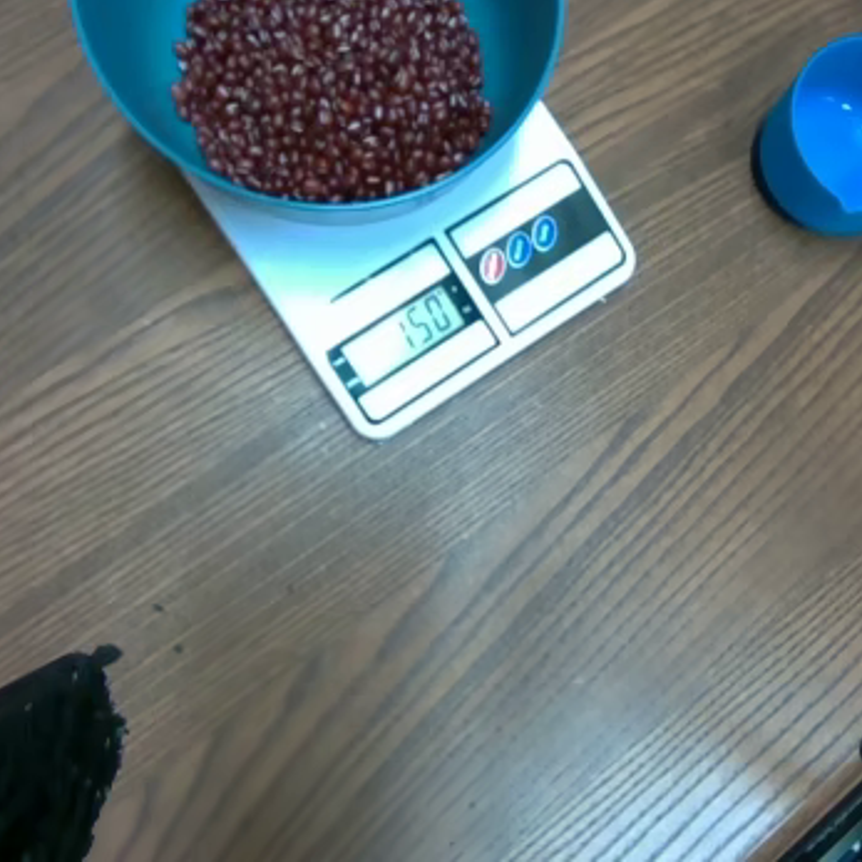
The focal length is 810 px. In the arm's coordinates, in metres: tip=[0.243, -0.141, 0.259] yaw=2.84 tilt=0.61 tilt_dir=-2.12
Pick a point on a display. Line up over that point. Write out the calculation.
Display: at (396, 341)
Where the gripper would land: (406, 574)
Gap right in the picture ≈ -0.007 m
Gap up in the picture ≈ 0.101 m
Picture right, in the arm's axes = (cos(yaw), sin(yaw)) = (cos(2.84), sin(2.84)) = (-0.955, 0.297)
Picture up, in the arm's axes = (-sin(yaw), cos(yaw)) = (-0.297, -0.955)
Move = gap right × picture right + gap up × picture up = -0.007 × (-0.955, 0.297) + 0.101 × (-0.297, -0.955) = (-0.023, -0.099) m
Goal = tip + move = (0.243, -0.141) + (-0.023, -0.099) = (0.220, -0.240) m
Distance to move = √((-0.023)² + (-0.099)²) = 0.102 m
Already lined up (within 0.02 m)? 0.102 ≥ 0.02, so no
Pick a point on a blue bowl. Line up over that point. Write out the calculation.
Blue bowl: at (147, 33)
Where the gripper would land: (406, 574)
Gap right in the picture ≈ -0.107 m
Gap up in the picture ≈ 0.206 m
Picture right, in the arm's axes = (cos(yaw), sin(yaw)) = (cos(2.84), sin(2.84)) = (-0.955, 0.297)
Picture up, in the arm's axes = (-sin(yaw), cos(yaw)) = (-0.297, -0.955)
Move = gap right × picture right + gap up × picture up = -0.107 × (-0.955, 0.297) + 0.206 × (-0.297, -0.955) = (0.041, -0.229) m
Goal = tip + move = (0.243, -0.141) + (0.041, -0.229) = (0.284, -0.370) m
Distance to move = √(0.041² + (-0.229)²) = 0.233 m
Already lined up (within 0.02 m)? 0.233 ≥ 0.02, so no
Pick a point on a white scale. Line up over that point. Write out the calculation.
White scale: at (418, 294)
Where the gripper would land: (406, 574)
Gap right in the picture ≈ 0.001 m
Gap up in the picture ≈ 0.122 m
Picture right, in the arm's axes = (cos(yaw), sin(yaw)) = (cos(2.84), sin(2.84)) = (-0.955, 0.297)
Picture up, in the arm's axes = (-sin(yaw), cos(yaw)) = (-0.297, -0.955)
Move = gap right × picture right + gap up × picture up = 0.001 × (-0.955, 0.297) + 0.122 × (-0.297, -0.955) = (-0.037, -0.116) m
Goal = tip + move = (0.243, -0.141) + (-0.037, -0.116) = (0.206, -0.257) m
Distance to move = √((-0.037)² + (-0.116)²) = 0.122 m
Already lined up (within 0.02 m)? 0.122 ≥ 0.02, so no
